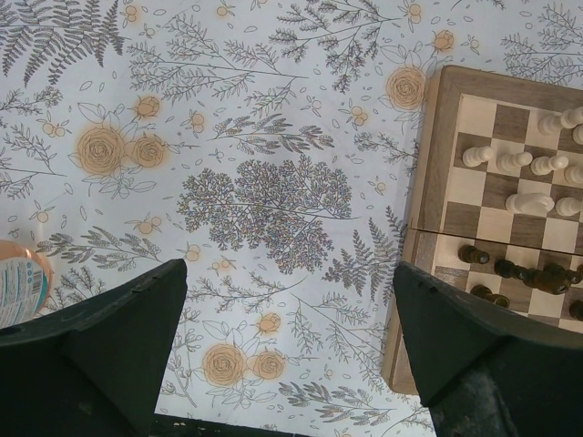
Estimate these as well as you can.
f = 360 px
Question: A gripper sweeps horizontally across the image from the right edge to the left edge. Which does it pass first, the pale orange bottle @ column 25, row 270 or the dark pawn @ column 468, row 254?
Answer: the dark pawn

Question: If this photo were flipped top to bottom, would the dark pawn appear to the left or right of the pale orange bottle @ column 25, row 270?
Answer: right

